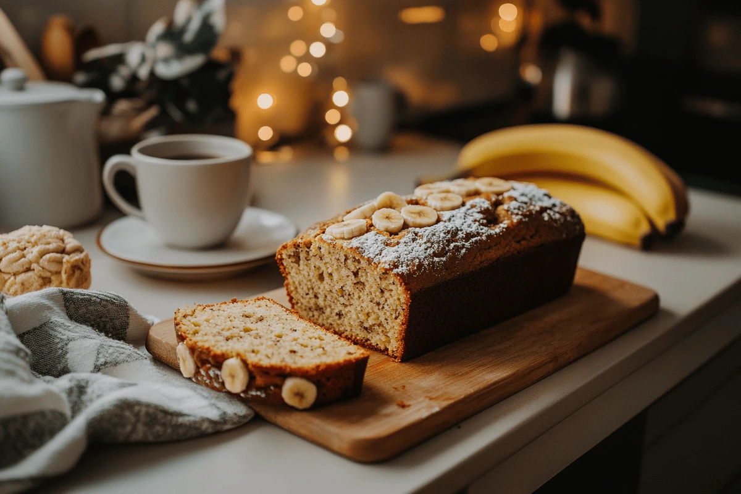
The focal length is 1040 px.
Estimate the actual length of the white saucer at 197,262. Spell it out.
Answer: Fourteen centimetres.
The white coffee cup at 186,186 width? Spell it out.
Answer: Eight centimetres.
